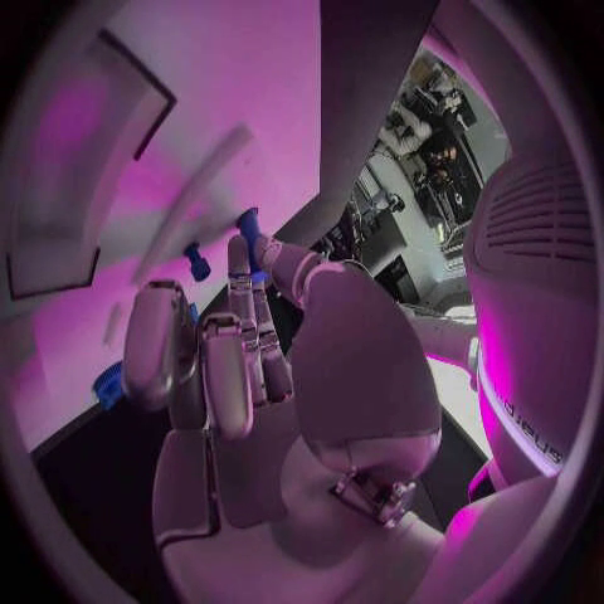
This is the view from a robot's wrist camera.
[request] How far from the camera would you say the peg near (248, 225) is? Answer in inches.
[reply] 4.8 in
[request] Which lies at the greater depth: pixel (444, 336) or pixel (356, 151)?
[reply] Pixel (444, 336)
[request] Give me the range from the camera to pixel (271, 152). Answer in inches.
[reply] 3.8 in
[request] ok so pixel (186, 286) and pixel (442, 330), which one is further away from the camera in this shot
[reply] Pixel (442, 330)
[request] How much distance lies between pixel (271, 152) and pixel (442, 330), point to point? Answer in inches.
[reply] 18.4 in
[request] What's the distance to pixel (257, 185) from the camera position? Answer in inches.
[reply] 4.4 in
